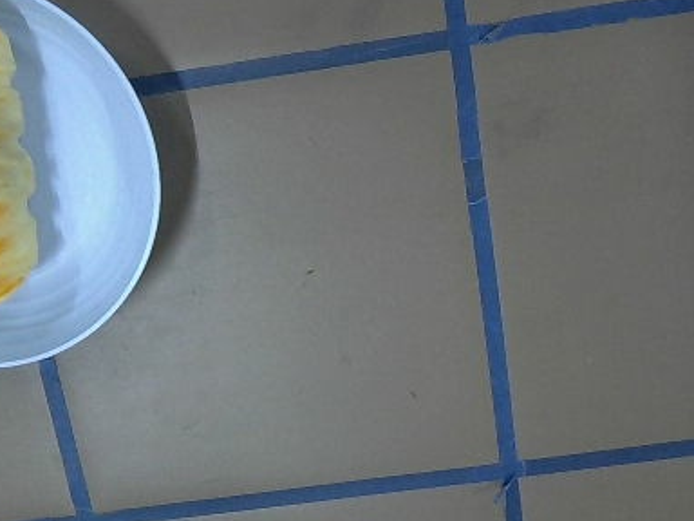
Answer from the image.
(1) How much distance lies between the spot at pixel (308, 474) and the spot at pixel (396, 120), point to point?
A) 370 mm
B) 207 mm
Solution: B)
(2) Distance from camera to the spot at pixel (613, 426): does it exceed 930 mm?
A) No
B) Yes
Solution: A)
(3) What is the distance between the camera and the spot at pixel (188, 107)?
A) 436 mm
B) 1836 mm
C) 895 mm
D) 212 mm
Solution: A)
(4) The spot at pixel (308, 474) is it farther from camera than the spot at pixel (49, 18)?
A) Yes
B) No
Solution: A)
(5) Give me the range from the camera to the spot at pixel (584, 375).
A) 796 mm
B) 458 mm
Solution: B)
(6) Distance of the spot at pixel (396, 120) from camera < 900 mm?
A) No
B) Yes
Solution: B)
(7) What's the camera's distance to the spot at pixel (465, 485)?
A) 479 mm
B) 745 mm
C) 308 mm
Solution: A)
